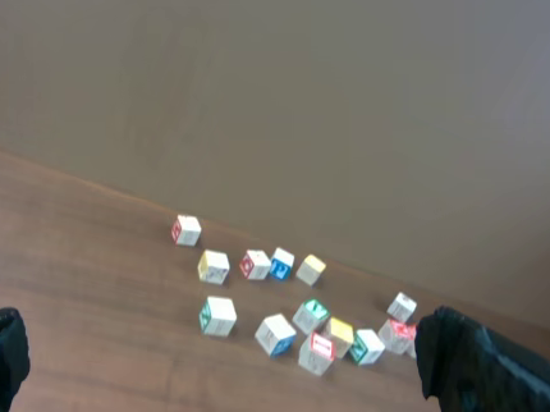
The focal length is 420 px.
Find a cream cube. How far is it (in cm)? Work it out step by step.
Position in the image: (219, 316)
Edges: (218, 297), (218, 335)
Size in pixels = 335 - 297 = 38 px
Real size ≈ 4.2 cm
Depth = focal length * real size / size in pixels = 420 * 4.2 / 38 = 46.4 cm
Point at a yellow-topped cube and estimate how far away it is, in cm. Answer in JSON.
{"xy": [338, 330], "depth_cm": 51.1}
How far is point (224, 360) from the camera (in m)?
0.44
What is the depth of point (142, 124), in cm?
60.1
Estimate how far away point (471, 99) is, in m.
0.60
